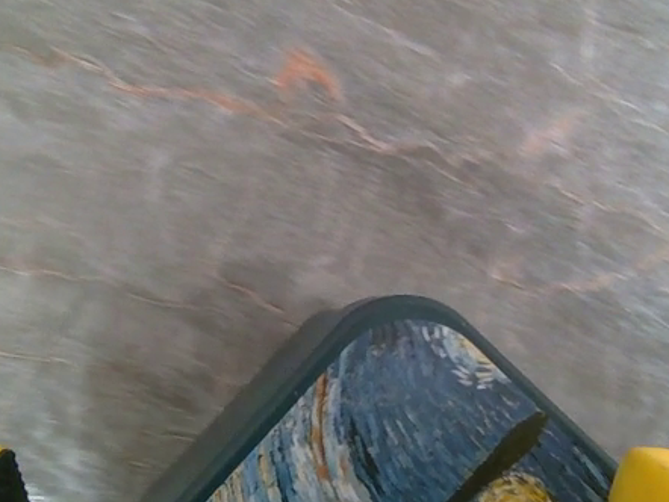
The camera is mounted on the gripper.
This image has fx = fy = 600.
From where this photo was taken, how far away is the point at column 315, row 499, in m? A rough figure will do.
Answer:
It's about 0.09 m away.
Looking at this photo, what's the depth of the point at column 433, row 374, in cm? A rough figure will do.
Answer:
Depth: 10 cm.
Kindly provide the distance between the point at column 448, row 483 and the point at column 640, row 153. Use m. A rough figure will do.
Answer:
Around 0.14 m, point to point.
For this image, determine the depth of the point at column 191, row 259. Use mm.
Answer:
That's 162 mm.
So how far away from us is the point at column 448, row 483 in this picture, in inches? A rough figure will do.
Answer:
Looks like 4 in.
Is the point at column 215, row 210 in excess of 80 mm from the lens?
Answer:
yes
